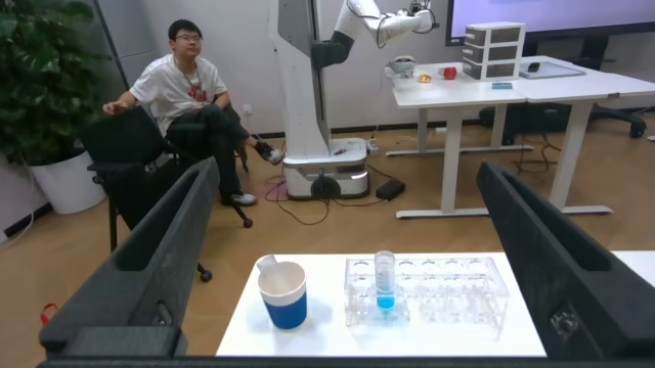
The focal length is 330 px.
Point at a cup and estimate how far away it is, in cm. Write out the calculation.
Position in the image: (282, 279)
Opposite edges: (281, 262), (284, 328)
Apparent size = sqrt((284 - 281)^2 + (328 - 262)^2) = 66 px
Real size ≈ 10.2 cm
Distance from the camera = focal length * real size / apparent size = 330 * 10.2 / 66 = 51.0 cm
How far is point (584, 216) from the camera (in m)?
1.84
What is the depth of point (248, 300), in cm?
59.5
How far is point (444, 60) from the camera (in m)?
3.09
